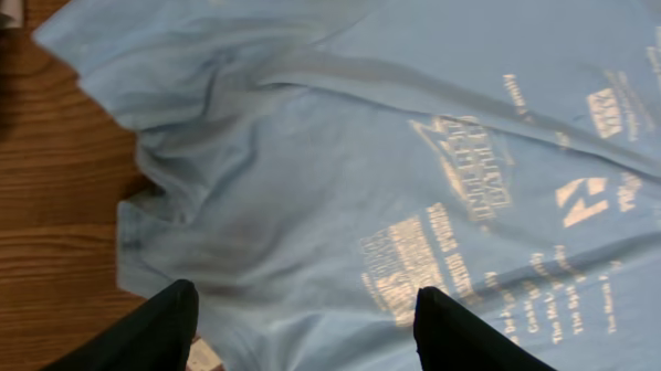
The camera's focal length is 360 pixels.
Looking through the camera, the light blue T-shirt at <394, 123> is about twenty-six centimetres away.
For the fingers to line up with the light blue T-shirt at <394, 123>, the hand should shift six centimetres right.
